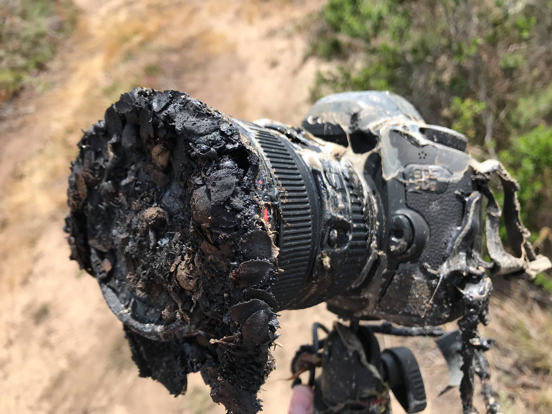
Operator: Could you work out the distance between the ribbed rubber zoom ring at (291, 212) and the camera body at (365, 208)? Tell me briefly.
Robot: My estimate is 65 millimeters.
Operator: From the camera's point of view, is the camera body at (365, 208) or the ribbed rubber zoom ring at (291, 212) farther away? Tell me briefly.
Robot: I'd go with the camera body.
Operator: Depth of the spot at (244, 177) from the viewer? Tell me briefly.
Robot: The spot at (244, 177) sits about 205 millimeters away.
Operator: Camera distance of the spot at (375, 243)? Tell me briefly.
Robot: Estimated at 292 millimeters.
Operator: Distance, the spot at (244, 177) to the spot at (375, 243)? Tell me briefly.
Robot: Just about 113 millimeters.
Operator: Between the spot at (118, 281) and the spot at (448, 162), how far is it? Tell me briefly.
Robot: It comes to 190 millimeters.
